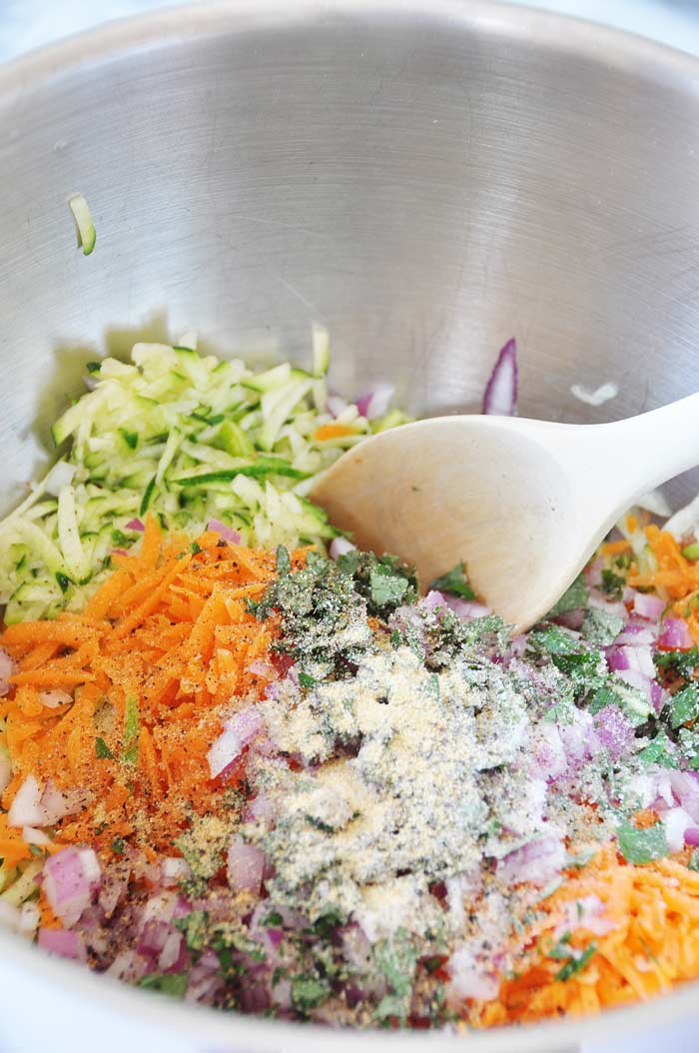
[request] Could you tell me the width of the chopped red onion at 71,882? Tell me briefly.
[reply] Side to side, the width of the chopped red onion at 71,882 is about 1.1 cm.
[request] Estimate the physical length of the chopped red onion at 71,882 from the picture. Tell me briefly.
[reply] Lengthwise, the chopped red onion at 71,882 comes in at around 1.5 cm.
